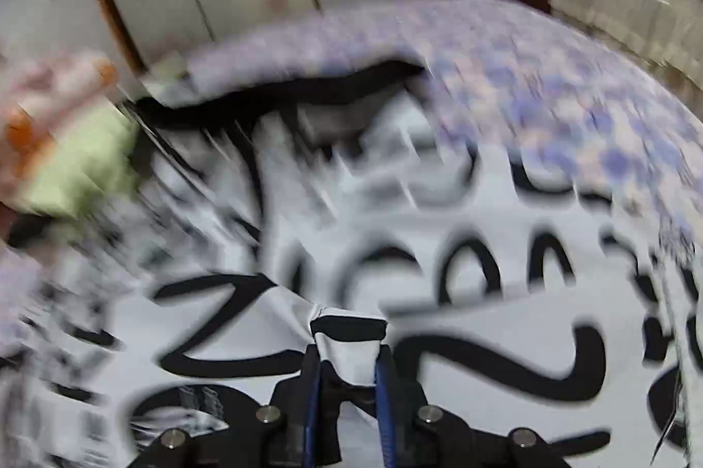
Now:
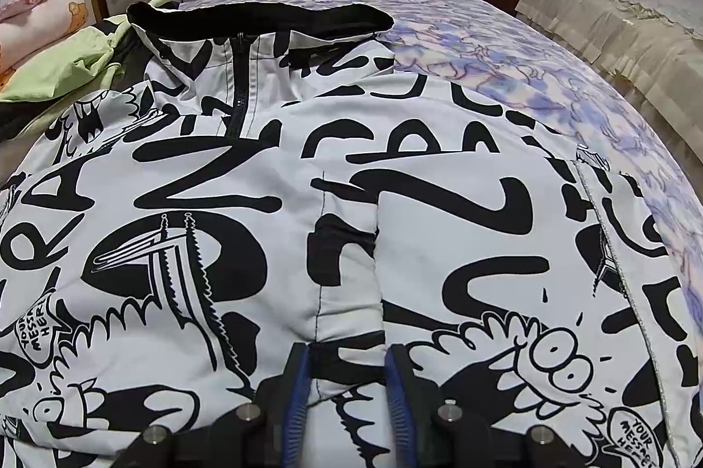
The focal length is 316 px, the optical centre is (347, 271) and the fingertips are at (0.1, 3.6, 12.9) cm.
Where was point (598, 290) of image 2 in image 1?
[657, 456]
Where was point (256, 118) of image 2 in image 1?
[283, 244]
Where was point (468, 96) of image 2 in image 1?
[533, 179]
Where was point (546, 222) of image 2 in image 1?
[618, 375]
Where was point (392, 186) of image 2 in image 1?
[437, 348]
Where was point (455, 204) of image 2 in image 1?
[512, 377]
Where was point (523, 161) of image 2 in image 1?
[601, 288]
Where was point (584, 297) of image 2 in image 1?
[640, 467]
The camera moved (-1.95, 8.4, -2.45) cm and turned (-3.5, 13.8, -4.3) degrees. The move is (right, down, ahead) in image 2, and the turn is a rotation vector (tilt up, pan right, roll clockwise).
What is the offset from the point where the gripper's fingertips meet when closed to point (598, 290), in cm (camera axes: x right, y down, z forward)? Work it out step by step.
Match in image 1: (657, 456)
Lens distortion: too large to triangulate
Depth by eye ≈ 13.6 cm
Right of the camera ≈ 14.1 cm
Down from the camera ≈ 1.1 cm
From the fingertips = (right, down, depth) - fingertips = (14.1, 1.1, 13.6) - (0.1, 3.6, 12.9) = (14.0, -2.5, 0.7) cm
If I closed now, would that point be between the fingertips? no
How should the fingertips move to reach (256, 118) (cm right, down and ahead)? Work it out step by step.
Match in image 1: (283, 244)
Lens distortion: too large to triangulate
Depth by eye ≈ 21.7 cm
Right of the camera ≈ -7.1 cm
Down from the camera ≈ -11.9 cm
From the fingertips = (right, down, depth) - fingertips = (-7.1, -11.9, 21.7) - (0.1, 3.6, 12.9) = (-7.2, -15.5, 8.8) cm
If I closed now, would that point be between the fingertips? no
